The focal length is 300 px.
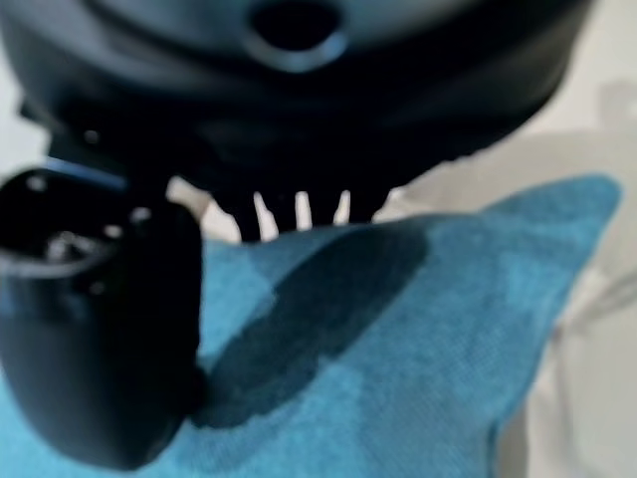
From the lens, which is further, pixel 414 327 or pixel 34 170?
pixel 414 327

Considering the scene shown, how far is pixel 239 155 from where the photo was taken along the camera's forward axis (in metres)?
0.07

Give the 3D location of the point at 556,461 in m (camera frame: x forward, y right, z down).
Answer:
(0.117, 0.095, 0.084)

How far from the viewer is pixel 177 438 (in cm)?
9.8

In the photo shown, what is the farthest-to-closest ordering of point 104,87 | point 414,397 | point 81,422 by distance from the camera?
point 414,397 → point 81,422 → point 104,87

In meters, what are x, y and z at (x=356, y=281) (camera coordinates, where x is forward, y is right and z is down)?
(0.116, 0.015, 0.013)

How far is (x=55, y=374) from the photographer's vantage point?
2.83 inches

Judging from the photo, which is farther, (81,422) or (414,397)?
(414,397)

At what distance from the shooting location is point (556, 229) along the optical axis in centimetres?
11.3

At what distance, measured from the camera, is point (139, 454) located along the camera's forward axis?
86 mm

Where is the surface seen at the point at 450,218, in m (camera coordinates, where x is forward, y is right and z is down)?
(0.115, 0.051, -0.012)

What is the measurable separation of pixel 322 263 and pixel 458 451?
7.8 centimetres

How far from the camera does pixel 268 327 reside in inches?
4.61

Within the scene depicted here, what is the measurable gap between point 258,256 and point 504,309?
0.310 ft

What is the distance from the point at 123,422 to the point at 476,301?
4.53 inches

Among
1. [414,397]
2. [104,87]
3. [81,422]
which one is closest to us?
[104,87]

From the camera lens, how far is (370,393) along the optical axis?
10.4 cm

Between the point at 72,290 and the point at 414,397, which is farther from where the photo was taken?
the point at 414,397

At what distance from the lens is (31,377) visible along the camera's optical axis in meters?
0.07

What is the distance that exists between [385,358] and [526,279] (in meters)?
0.06

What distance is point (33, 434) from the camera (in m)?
0.11

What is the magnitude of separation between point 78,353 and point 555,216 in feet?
0.51
